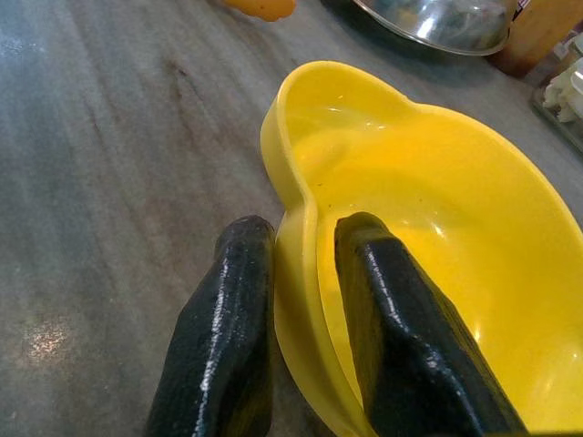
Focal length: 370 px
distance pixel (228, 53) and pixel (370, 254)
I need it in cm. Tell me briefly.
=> It comes to 15.3 cm.
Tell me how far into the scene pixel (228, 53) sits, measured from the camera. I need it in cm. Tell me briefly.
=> Pixel (228, 53) sits about 18.7 cm away.
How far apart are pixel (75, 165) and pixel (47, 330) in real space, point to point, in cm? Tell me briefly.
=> I'd say 5.6 cm.
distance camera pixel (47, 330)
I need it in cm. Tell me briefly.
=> Somewhere near 10.0 cm.
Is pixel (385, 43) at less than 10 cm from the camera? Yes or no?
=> no
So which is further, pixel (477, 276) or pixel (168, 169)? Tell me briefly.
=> Pixel (477, 276).
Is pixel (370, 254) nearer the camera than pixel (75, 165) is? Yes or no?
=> yes
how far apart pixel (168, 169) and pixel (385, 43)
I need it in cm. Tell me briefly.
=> ~20.3 cm
